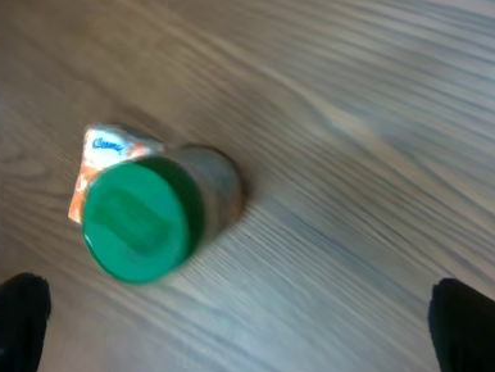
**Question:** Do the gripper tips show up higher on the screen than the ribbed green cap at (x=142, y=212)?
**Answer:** no

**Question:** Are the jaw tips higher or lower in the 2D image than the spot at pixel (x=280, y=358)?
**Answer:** higher

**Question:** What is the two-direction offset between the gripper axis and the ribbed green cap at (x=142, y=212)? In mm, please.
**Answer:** 53 left, 46 down

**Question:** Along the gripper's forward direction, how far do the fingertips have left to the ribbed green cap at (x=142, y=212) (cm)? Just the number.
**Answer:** 10.5

